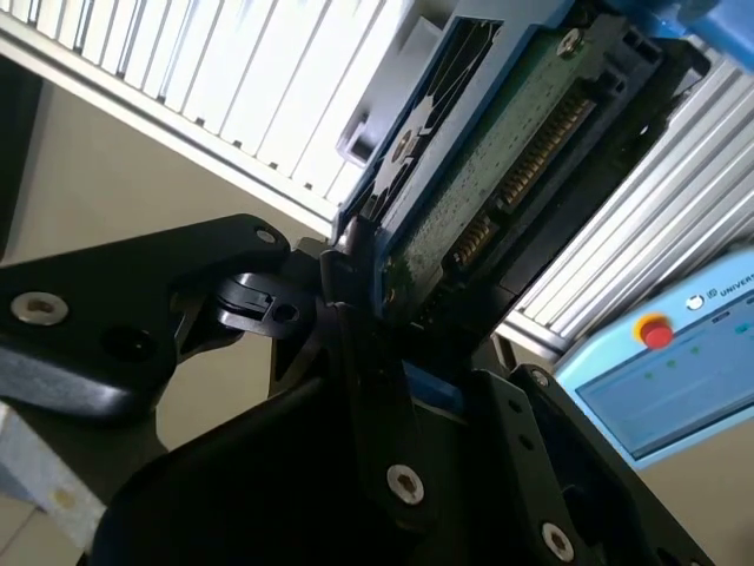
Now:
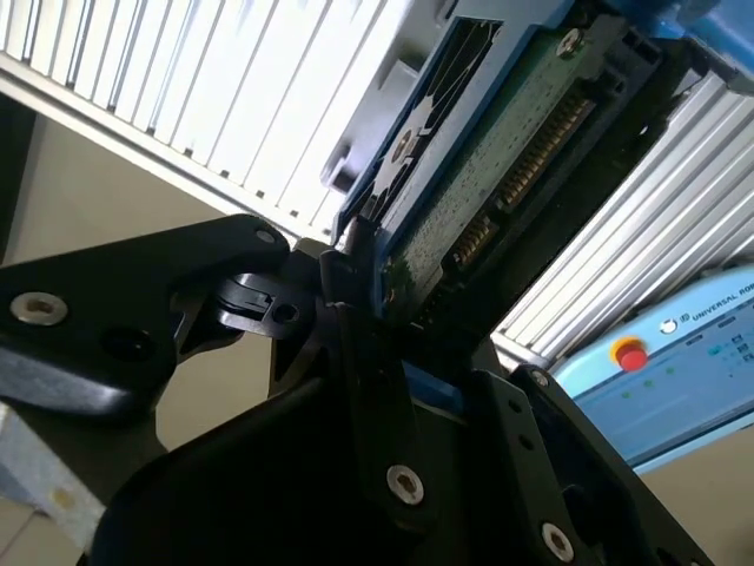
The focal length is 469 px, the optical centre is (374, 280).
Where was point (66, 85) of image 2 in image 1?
[74, 49]
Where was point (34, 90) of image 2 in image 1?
[41, 55]
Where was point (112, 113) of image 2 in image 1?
[121, 79]
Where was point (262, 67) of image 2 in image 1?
[277, 30]
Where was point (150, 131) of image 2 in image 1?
[160, 99]
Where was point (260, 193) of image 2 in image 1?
[274, 165]
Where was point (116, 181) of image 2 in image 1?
[119, 170]
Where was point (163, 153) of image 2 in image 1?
[173, 122]
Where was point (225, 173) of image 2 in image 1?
[238, 144]
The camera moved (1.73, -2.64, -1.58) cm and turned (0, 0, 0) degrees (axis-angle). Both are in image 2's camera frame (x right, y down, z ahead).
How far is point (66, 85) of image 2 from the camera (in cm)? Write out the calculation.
In image 1: (74, 49)
Lens distortion: small
With the camera's turn undone = (74, 49) rotated by (0, 0, 0) degrees = (74, 49)
Shift in y = 49 - 85 = -36 px
Pixels from centre = 49 - 280 = -231 px
Depth = (focal length · move down - pixels from centre · move ahead) / shift = (469 · (-2.64) - (-231) · (-1.58)) / (-36) = (-1238.16 - 364.98) / (-36) = -1603.14 / (-36) = 44.5 cm
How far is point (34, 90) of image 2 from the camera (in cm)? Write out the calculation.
In image 1: (41, 55)
Lens distortion: small
With the camera's turn undone = (41, 55) rotated by (0, 0, 0) degrees = (41, 55)
Shift in y = 55 - 90 = -35 px
Pixels from centre = 55 - 280 = -225 px
Depth = (focal length · move down - pixels from centre · move ahead) / shift = (469 · (-2.64) - (-225) · (-1.58)) / (-35) = (-1238.16 - 355.5) / (-35) = -1593.66 / (-35) = 45.5 cm
